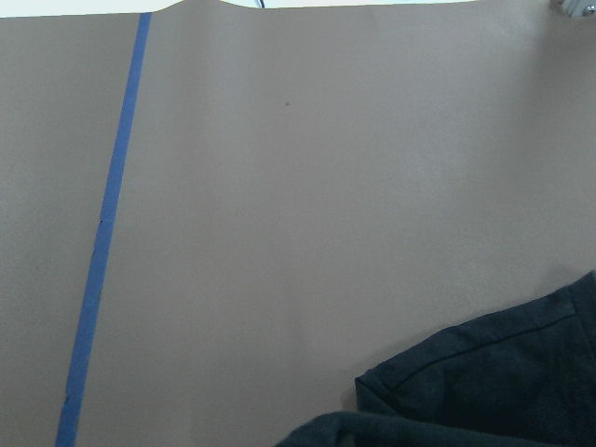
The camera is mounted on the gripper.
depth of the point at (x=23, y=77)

around 34.6 cm

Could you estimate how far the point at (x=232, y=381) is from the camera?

around 23.5 cm

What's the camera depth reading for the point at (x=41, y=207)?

around 28.8 cm

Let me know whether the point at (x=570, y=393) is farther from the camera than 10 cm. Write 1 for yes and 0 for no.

1

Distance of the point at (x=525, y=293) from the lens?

around 26.0 cm

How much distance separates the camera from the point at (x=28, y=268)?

around 26.7 cm

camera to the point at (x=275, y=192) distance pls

around 29.4 cm

